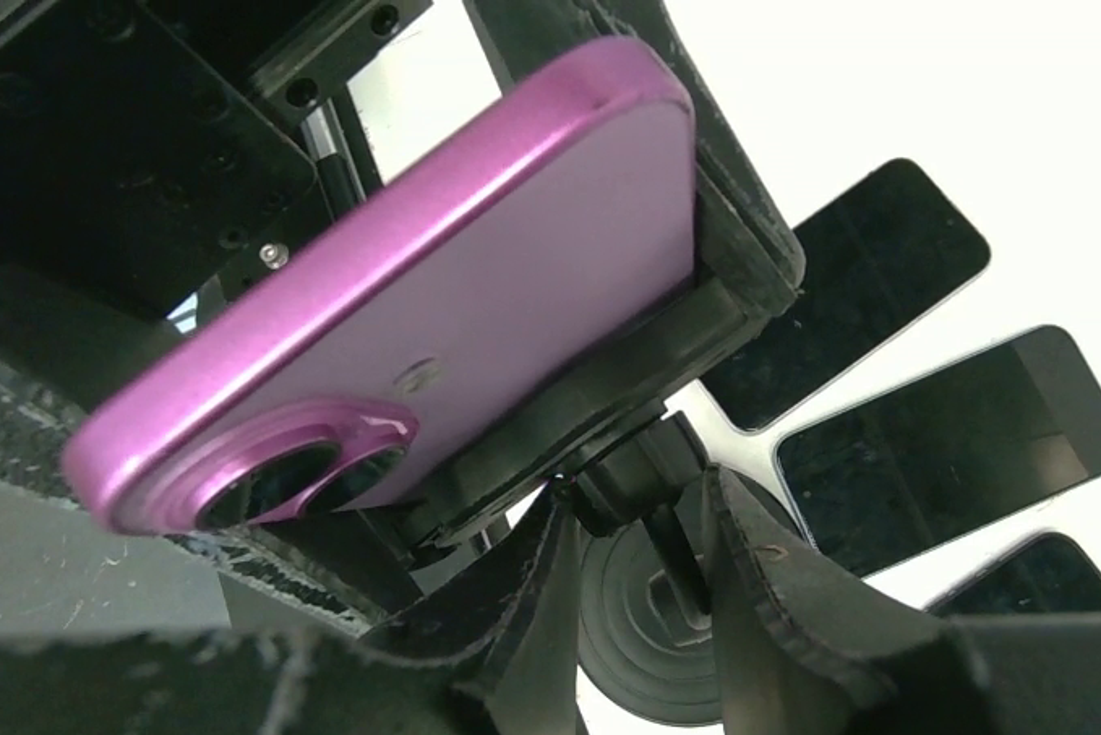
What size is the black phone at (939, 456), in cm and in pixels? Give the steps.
True size: about 14.6 cm
Edges: (801, 517), (1100, 387)
Size in the image = sqrt((1100 - 801)^2 + (517 - 387)^2) = 326 px
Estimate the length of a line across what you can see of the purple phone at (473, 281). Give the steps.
True size: about 6.7 cm
Edges: (140, 533), (692, 117)
Size in the image = sqrt((692 - 140)^2 + (533 - 117)^2) = 691 px
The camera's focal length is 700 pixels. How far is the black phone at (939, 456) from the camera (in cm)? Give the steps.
Distance from the camera = focal length * true size / size in the image = 700 * 14.6 / 326 = 31.3 cm
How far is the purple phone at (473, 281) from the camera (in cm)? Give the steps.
Distance from the camera = focal length * true size / size in the image = 700 * 6.7 / 691 = 6.8 cm
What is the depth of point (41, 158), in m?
0.10
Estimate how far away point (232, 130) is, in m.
0.12
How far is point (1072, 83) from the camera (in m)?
0.34
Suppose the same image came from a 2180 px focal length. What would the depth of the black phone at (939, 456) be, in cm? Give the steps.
Distance from the camera = focal length * true size / size in the image = 2180 * 14.6 / 326 = 97.6 cm
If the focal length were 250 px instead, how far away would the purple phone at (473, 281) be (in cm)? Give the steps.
Distance from the camera = focal length * true size / size in the image = 250 * 6.7 / 691 = 2.4 cm
